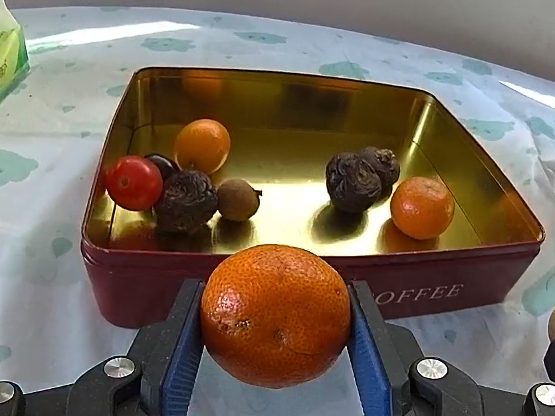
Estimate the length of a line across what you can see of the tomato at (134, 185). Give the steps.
Actual size ≈ 2.8 cm
Endpoints: (134, 155), (134, 210)
Apparent size = 210 − 155 = 55 px
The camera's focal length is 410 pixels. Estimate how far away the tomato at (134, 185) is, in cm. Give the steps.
Depth = focal length × actual size / apparent size = 410 × 2.8 / 55 = 20.9 cm
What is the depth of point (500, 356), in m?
0.181
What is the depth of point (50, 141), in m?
0.272
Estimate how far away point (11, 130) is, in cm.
27.6
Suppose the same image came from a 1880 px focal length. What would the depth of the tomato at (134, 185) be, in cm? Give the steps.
Depth = focal length × actual size / apparent size = 1880 × 2.8 / 55 = 95.7 cm
